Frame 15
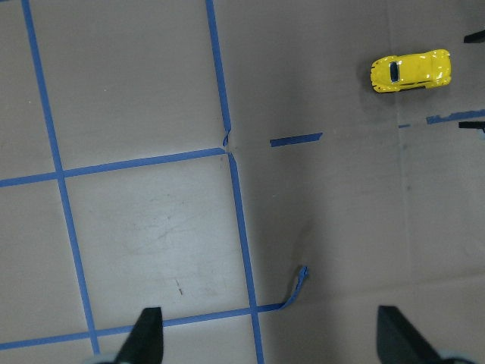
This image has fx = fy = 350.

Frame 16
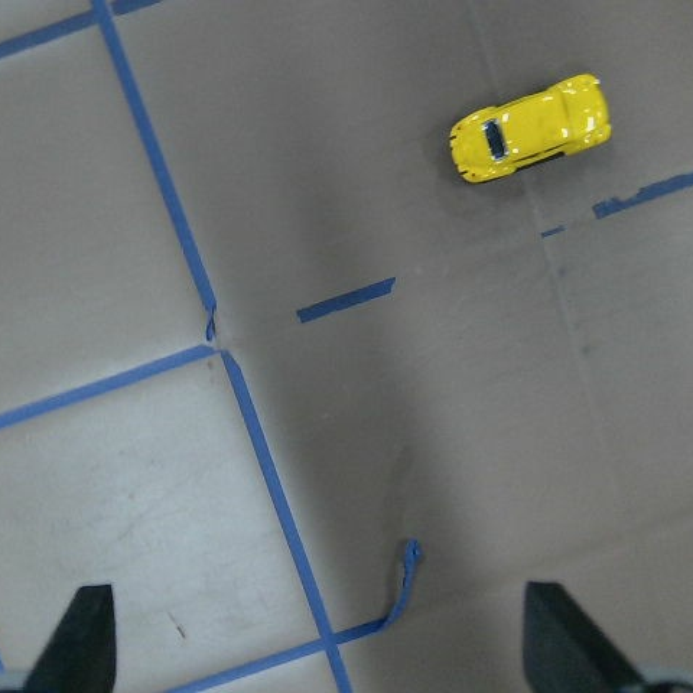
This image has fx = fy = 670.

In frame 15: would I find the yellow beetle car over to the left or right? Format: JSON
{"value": "right"}
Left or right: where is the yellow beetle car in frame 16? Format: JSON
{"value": "right"}
